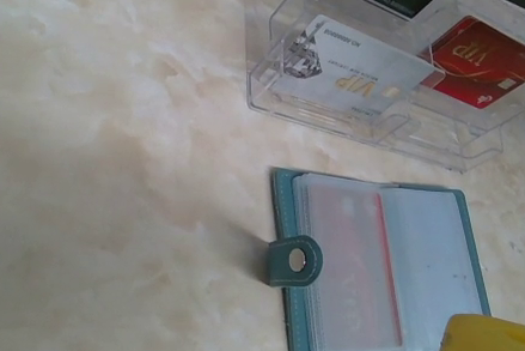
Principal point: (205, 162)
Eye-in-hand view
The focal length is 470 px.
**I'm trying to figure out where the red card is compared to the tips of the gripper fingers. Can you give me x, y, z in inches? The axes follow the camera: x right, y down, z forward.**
(7.1, -3.9, 8.1)

